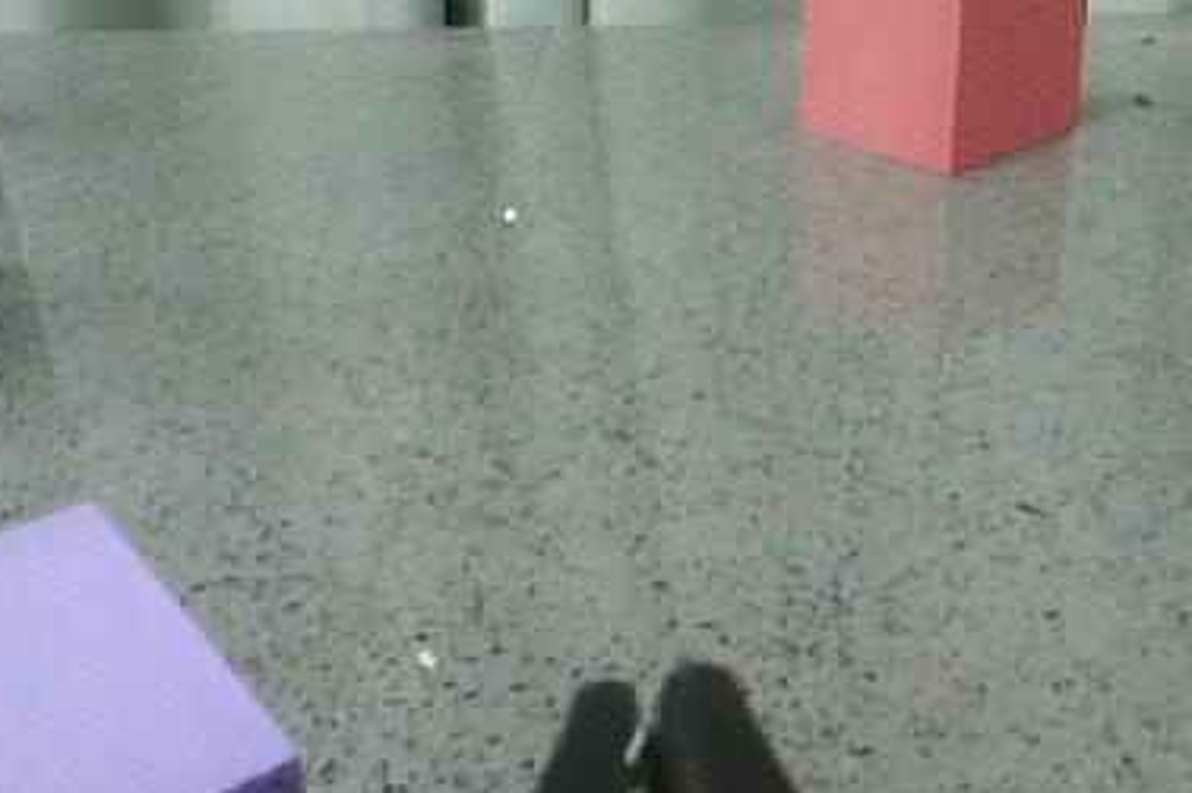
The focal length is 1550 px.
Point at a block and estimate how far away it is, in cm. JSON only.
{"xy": [937, 17], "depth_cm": 44.4}
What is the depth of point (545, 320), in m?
0.38
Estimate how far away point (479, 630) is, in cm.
26.7
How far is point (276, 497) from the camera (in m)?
0.31
